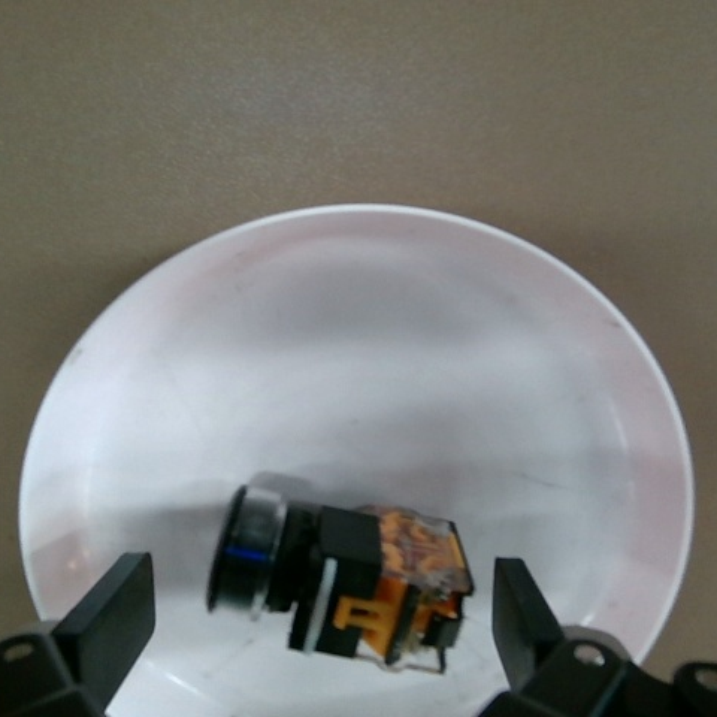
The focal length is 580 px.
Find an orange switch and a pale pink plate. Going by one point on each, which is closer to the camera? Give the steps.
Orange switch: pixel (348, 583), depth ≈ 14.1 cm
Pale pink plate: pixel (377, 359), depth ≈ 16.5 cm
Depths: 14.1 < 16.5
Closer: orange switch
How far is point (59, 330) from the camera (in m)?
0.161
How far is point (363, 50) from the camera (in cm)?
14.7
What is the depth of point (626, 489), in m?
0.172
